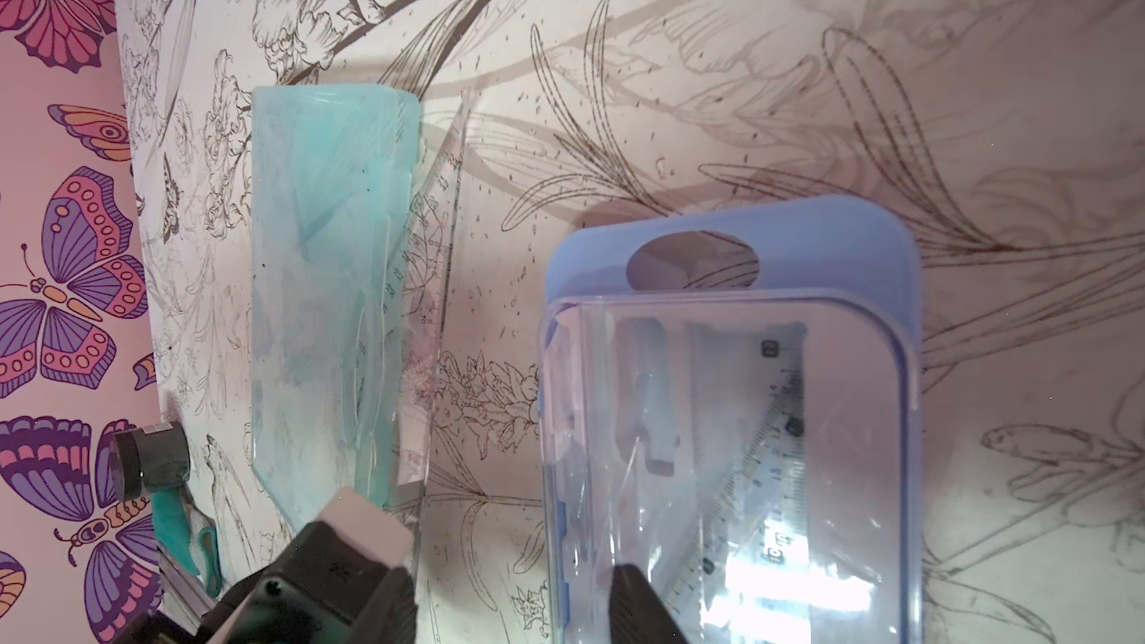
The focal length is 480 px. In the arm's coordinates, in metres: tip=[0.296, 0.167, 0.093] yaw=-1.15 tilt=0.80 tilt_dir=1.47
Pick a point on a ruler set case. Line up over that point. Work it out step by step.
Ruler set case: pixel (728, 224)
Spot straight below the gripper: (667, 481)
Offset right in the picture ≈ 0.014 m
Offset up in the picture ≈ 0.071 m
Picture right, in the arm's axes = (cos(yaw), sin(yaw)) = (cos(-1.15), sin(-1.15)) = (0.408, -0.913)
Picture up, in the arm's axes = (-sin(yaw), cos(yaw)) = (0.913, 0.408)
Move = offset right * picture right + offset up * picture up = 0.014 * (0.408, -0.913) + 0.071 * (0.913, 0.408) = (0.071, 0.016) m
Goal = tip + move = (0.296, 0.167) + (0.071, 0.016) = (0.367, 0.183) m
Distance to move = sqrt(0.071^2 + 0.016^2) = 0.073 m
Lined up before the move (within 0.02 m)? 0.073 >= 0.02, so no
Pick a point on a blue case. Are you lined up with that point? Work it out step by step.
Blue case: pixel (842, 235)
Spot straight below the gripper: (667, 481)
Offset right in the picture ≈ 0.040 m
Offset up in the picture ≈ 0.068 m
Picture right, in the arm's axes = (cos(yaw), sin(yaw)) = (cos(-1.15), sin(-1.15)) = (0.408, -0.913)
Picture up, in the arm's axes = (-sin(yaw), cos(yaw)) = (0.913, 0.408)
Move = offset right * picture right + offset up * picture up = 0.040 * (0.408, -0.913) + 0.068 * (0.913, 0.408) = (0.078, -0.009) m
Goal = tip + move = (0.296, 0.167) + (0.078, -0.009) = (0.374, 0.158) m
Distance to move = sqrt(0.078^2 + (-0.009)^2) = 0.079 m
Lined up (within 0.02 m)? 0.079 >= 0.02, so no
